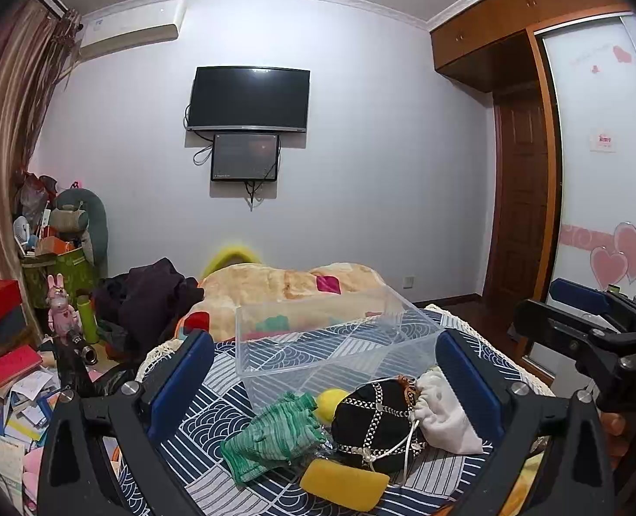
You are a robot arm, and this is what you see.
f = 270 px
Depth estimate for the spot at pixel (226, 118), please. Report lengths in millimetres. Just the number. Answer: 1360
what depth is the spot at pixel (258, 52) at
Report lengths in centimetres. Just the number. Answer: 134.8
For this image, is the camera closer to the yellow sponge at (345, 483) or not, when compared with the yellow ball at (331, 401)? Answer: yes
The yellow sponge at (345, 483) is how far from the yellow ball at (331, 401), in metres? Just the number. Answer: 0.105
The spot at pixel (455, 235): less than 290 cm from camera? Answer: yes
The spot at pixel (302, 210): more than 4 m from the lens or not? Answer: no
